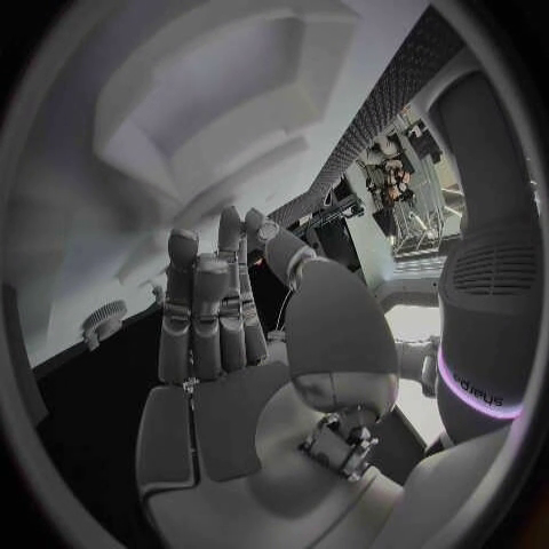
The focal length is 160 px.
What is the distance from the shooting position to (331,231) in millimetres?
1233

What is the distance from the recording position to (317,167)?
0.535 feet

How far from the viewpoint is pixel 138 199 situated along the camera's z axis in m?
0.054

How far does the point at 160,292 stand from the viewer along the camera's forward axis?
163mm

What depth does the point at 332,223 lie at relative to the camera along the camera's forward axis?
123.1 centimetres

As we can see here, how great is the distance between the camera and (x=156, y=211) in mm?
70

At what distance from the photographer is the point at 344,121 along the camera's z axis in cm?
9.1

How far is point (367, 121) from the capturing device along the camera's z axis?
116 mm

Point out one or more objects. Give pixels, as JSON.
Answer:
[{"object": "gear", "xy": [104, 321]}]
